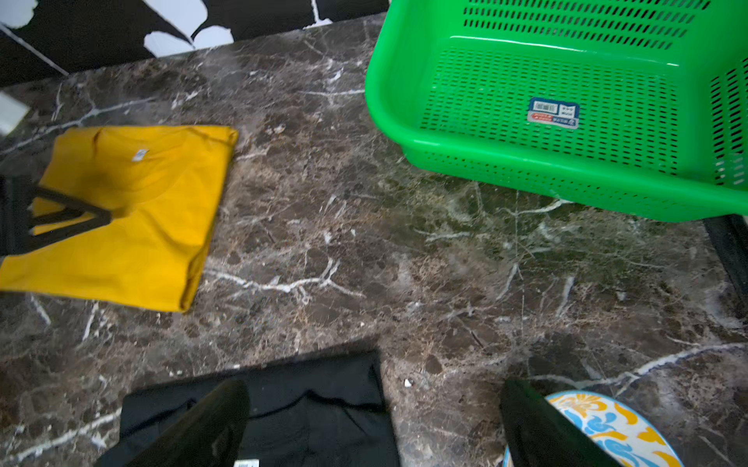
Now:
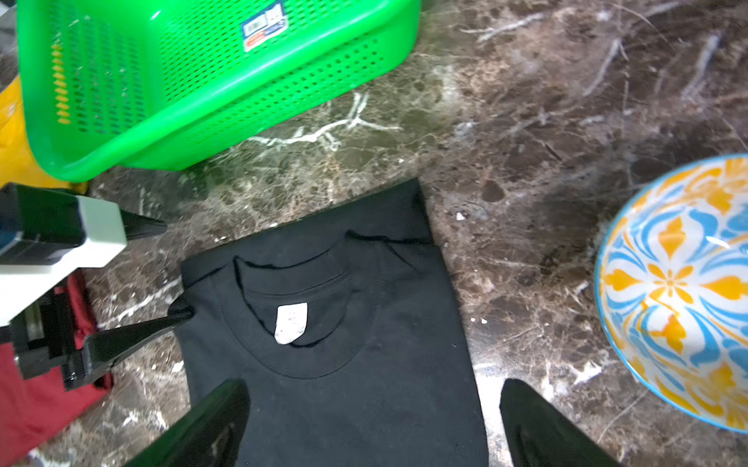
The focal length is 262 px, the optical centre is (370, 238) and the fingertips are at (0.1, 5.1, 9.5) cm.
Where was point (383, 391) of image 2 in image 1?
out of view
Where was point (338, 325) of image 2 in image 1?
out of view
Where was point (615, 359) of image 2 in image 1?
out of view
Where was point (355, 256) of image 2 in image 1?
[315, 418]
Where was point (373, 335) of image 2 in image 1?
out of view
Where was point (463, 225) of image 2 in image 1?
[409, 392]
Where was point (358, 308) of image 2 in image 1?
out of view
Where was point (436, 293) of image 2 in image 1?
[384, 460]
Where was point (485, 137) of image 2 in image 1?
[428, 317]
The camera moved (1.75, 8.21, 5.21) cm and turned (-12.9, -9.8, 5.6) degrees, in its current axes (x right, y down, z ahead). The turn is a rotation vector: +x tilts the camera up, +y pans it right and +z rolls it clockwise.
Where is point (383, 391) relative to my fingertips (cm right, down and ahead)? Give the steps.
Match in image 1: out of view, so can't triangulate
Estimated depth: about 21.4 cm
Right of the camera: about 1.1 cm
Down from the camera: about 11.7 cm
Offset = (right, down, depth) - fingertips = (1.1, 11.7, 21.4) - (0.1, 5.1, 9.5) = (1.0, 6.6, 11.9) cm
Between the fingers? no
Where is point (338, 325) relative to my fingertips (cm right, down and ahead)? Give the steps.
Match in image 1: out of view, so can't triangulate
Estimated depth: about 22.3 cm
Right of the camera: about -2.7 cm
Down from the camera: about 6.9 cm
Offset = (right, down, depth) - fingertips = (-2.7, 6.9, 22.3) - (0.1, 5.1, 9.5) = (-2.8, 1.8, 12.8) cm
Between the fingers? no
